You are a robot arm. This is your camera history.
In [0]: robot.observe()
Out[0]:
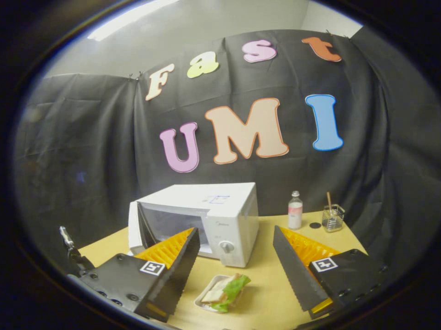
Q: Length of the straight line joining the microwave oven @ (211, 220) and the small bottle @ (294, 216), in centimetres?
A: 35.2 cm
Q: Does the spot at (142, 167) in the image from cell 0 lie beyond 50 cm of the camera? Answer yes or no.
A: yes
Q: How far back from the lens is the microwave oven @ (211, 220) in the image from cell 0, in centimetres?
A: 32.6 cm
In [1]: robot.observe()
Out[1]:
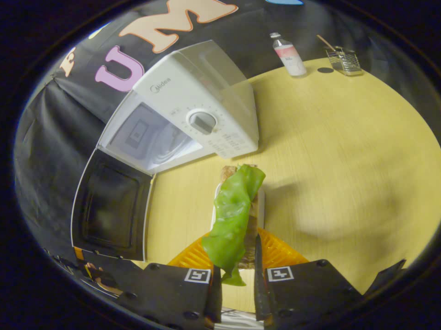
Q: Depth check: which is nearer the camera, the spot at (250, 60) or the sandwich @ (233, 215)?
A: the sandwich @ (233, 215)
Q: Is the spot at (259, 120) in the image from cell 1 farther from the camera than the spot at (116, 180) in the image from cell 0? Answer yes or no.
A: no
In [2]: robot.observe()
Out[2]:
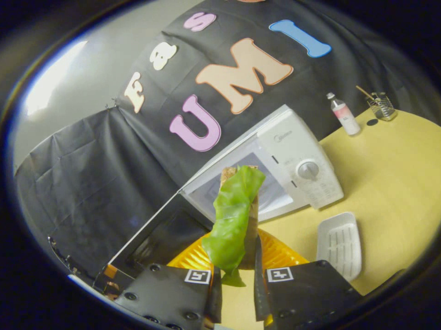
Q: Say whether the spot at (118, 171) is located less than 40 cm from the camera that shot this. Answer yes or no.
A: no
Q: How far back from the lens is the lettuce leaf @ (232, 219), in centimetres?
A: 9.8 cm
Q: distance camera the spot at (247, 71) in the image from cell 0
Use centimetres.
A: 60.7 cm
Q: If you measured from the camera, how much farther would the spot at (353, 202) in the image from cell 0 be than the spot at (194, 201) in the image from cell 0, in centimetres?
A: 7.6 cm
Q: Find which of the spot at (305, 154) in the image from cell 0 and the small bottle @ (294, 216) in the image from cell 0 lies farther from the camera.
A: the spot at (305, 154) in the image from cell 0
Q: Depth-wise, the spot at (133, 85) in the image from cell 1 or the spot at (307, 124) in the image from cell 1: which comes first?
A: the spot at (307, 124) in the image from cell 1
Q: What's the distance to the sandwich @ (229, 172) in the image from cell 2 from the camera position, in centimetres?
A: 14.5 cm
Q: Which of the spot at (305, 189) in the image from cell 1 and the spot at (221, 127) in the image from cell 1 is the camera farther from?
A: the spot at (221, 127) in the image from cell 1
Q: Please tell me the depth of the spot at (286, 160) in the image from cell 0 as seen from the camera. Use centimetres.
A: 59.6 cm
